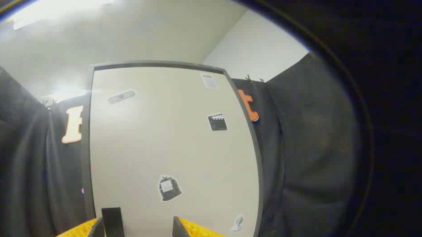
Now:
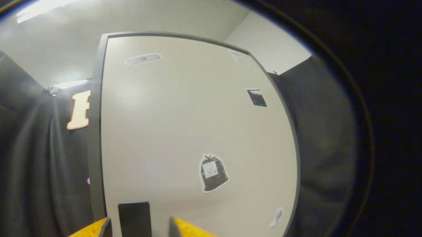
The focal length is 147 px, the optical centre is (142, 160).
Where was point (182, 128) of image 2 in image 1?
[146, 156]
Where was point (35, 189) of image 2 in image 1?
[34, 197]
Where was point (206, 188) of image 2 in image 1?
[163, 199]
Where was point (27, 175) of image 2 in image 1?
[26, 184]
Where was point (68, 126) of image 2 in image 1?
[63, 140]
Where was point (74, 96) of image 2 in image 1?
[67, 110]
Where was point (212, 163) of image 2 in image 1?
[168, 181]
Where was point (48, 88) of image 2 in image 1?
[44, 102]
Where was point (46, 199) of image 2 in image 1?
[44, 207]
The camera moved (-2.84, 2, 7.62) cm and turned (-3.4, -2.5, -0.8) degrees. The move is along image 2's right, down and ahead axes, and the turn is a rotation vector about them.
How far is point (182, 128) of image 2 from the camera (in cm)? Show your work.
Same point in image 1: (146, 156)
Lens distortion: too large to triangulate
Depth by eye ≈ 15.8 cm
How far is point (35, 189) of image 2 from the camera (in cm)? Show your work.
Same point in image 1: (34, 197)
Lens distortion: too large to triangulate
Depth by eye ≈ 64.3 cm
